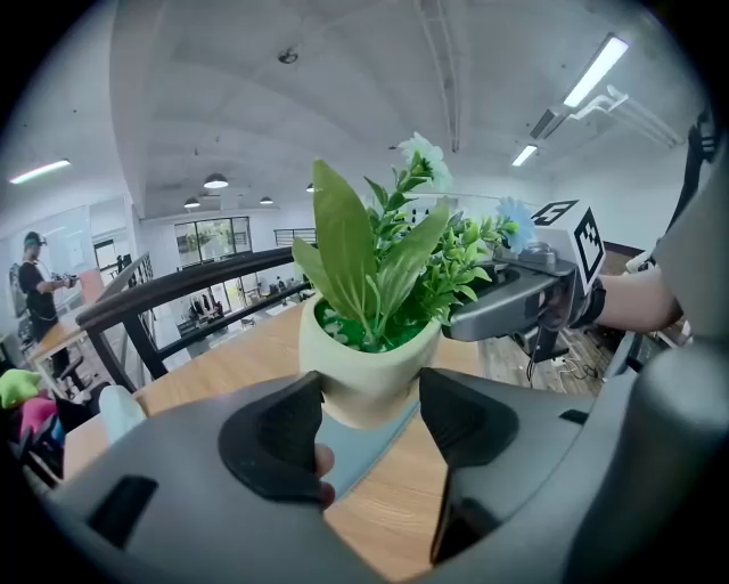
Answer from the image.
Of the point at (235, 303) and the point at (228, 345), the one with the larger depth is the point at (235, 303).
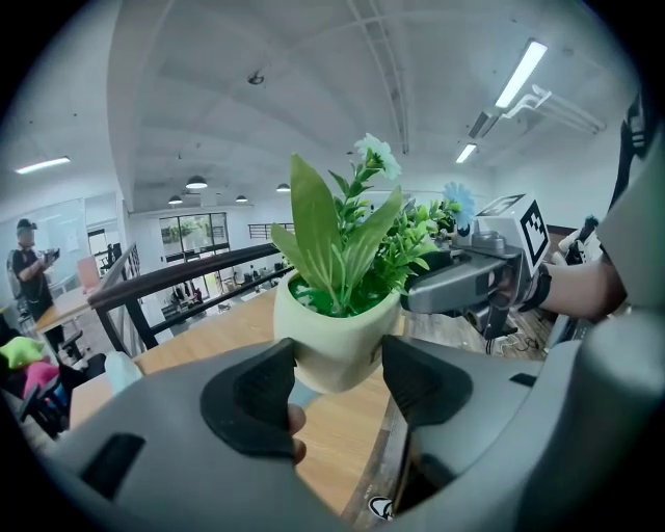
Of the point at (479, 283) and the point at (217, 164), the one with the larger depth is the point at (217, 164).
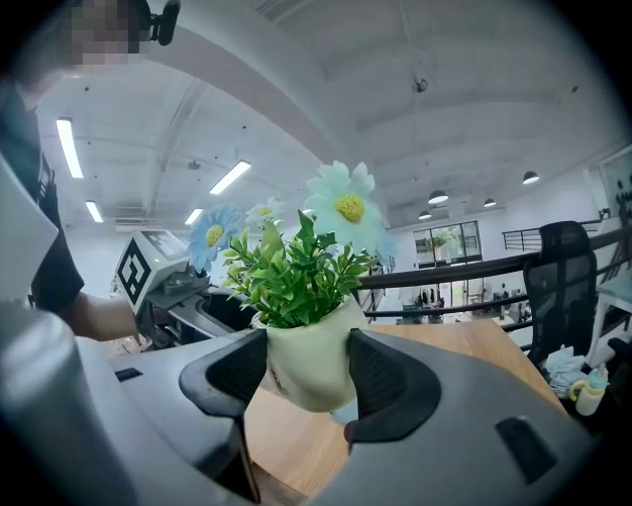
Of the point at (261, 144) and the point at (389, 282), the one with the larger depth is the point at (261, 144).
